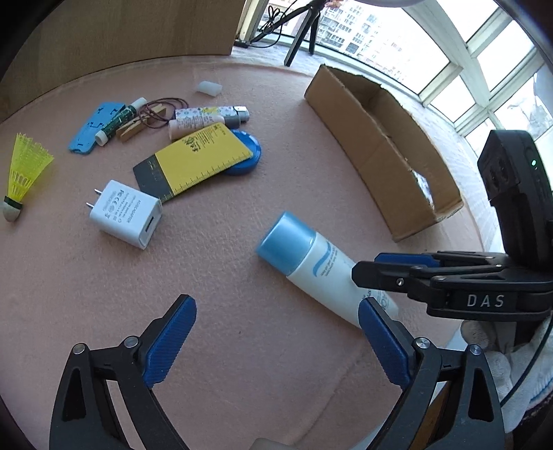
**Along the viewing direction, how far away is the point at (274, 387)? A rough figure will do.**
Approximately 5 inches.

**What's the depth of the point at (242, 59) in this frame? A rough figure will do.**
The camera is 11 inches from the point at (242, 59).

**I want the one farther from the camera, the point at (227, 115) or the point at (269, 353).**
It's the point at (227, 115).

